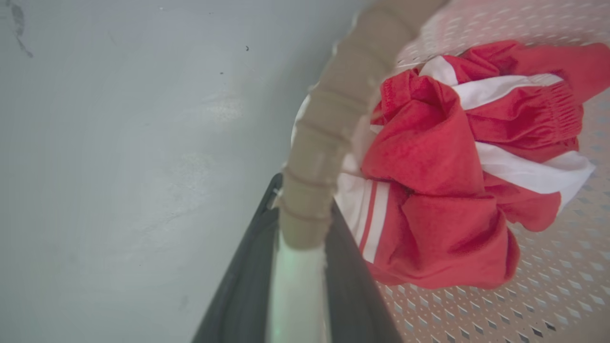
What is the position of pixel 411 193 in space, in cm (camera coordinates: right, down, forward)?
(8.0, 2.1, 17.2)

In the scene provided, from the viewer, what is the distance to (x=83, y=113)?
21.6 cm

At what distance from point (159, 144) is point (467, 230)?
27.5 cm

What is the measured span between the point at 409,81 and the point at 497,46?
8.4cm

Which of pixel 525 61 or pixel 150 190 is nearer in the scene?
pixel 525 61

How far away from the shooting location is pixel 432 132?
156 millimetres

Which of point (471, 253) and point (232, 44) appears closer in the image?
point (471, 253)

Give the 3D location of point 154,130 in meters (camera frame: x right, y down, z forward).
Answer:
(-0.148, -0.034, 0.229)

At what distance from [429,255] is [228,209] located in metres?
0.177

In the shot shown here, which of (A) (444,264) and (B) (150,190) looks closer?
(A) (444,264)

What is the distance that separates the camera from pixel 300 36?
0.730 feet

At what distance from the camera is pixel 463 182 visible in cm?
15.8

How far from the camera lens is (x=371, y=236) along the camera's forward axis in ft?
0.580

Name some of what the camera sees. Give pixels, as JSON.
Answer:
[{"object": "white side handle", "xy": [295, 281]}]

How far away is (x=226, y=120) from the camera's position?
9.04 inches

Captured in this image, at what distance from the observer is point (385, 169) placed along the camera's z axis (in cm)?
17.1

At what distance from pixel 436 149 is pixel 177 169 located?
233 millimetres

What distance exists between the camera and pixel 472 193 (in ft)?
0.524
